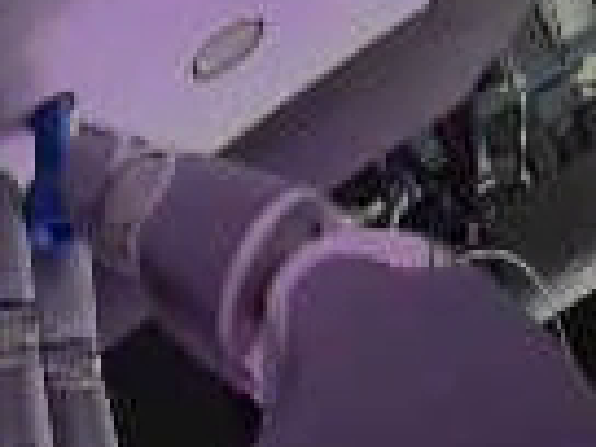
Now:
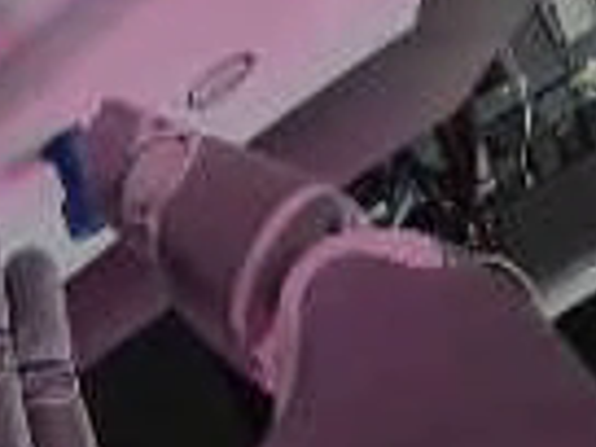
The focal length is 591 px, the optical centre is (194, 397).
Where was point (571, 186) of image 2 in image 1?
[569, 183]
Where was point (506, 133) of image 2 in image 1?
[503, 131]
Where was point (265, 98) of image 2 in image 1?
[271, 78]
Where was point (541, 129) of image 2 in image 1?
[538, 127]
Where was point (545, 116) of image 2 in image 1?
[543, 114]
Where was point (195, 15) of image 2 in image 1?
out of view
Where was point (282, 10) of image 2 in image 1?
out of view
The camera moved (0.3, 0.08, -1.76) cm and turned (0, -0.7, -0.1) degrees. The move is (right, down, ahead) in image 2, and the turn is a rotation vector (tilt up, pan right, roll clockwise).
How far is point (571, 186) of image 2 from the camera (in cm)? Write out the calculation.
In image 1: (569, 183)
Lens distortion: too large to triangulate
Estimated depth ≈ 132.2 cm
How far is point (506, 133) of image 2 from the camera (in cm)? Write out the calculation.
In image 1: (503, 131)
Lens distortion: too large to triangulate
Estimated depth ≈ 130.7 cm
